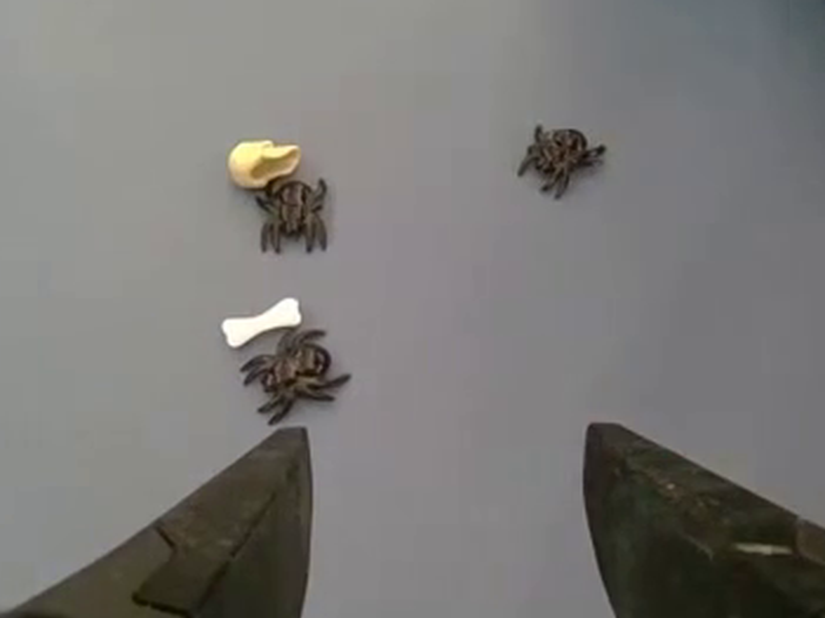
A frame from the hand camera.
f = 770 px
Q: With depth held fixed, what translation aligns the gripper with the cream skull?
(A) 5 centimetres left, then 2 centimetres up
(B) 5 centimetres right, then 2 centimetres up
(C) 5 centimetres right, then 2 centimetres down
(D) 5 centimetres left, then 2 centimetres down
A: (A) 5 centimetres left, then 2 centimetres up
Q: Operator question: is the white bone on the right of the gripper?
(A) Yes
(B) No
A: (B) No
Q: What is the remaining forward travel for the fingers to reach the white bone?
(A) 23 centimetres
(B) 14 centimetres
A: (B) 14 centimetres
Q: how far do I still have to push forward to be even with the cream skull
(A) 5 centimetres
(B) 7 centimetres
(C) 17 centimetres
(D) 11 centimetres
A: (C) 17 centimetres
